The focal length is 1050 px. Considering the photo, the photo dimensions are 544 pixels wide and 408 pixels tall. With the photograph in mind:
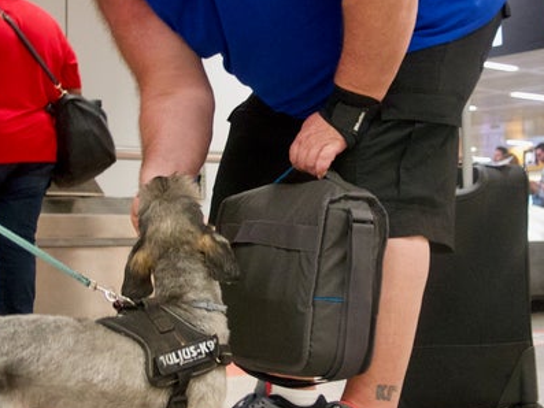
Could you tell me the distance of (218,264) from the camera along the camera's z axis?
1.67 metres

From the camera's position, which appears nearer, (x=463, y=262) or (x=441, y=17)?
(x=441, y=17)

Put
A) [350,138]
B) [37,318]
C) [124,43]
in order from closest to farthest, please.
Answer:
[37,318]
[350,138]
[124,43]

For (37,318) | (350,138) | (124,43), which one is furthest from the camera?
(124,43)

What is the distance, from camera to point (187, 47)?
2.14 meters

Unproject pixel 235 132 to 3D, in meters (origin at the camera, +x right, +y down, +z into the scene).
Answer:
(-0.08, -0.16, 2.31)

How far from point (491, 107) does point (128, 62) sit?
62.4ft

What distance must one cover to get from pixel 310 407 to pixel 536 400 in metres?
0.55

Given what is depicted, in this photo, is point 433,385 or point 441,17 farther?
point 433,385

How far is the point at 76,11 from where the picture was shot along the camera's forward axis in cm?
851

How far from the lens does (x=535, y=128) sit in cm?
2423

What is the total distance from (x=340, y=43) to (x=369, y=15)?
9.1 inches

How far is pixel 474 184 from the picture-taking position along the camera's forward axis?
249 cm

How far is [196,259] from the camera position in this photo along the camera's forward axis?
1.68m

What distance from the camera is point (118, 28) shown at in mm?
2175

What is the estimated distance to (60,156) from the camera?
4.18 metres

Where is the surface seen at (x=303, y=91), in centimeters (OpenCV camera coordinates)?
(6, -22, 206)

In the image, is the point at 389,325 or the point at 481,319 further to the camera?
the point at 481,319

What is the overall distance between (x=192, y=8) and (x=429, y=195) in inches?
22.5

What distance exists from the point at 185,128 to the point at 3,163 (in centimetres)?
214

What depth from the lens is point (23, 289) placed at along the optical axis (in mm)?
4169

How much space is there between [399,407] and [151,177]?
896 mm

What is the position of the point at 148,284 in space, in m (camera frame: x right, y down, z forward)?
(-0.20, 0.13, 1.74)
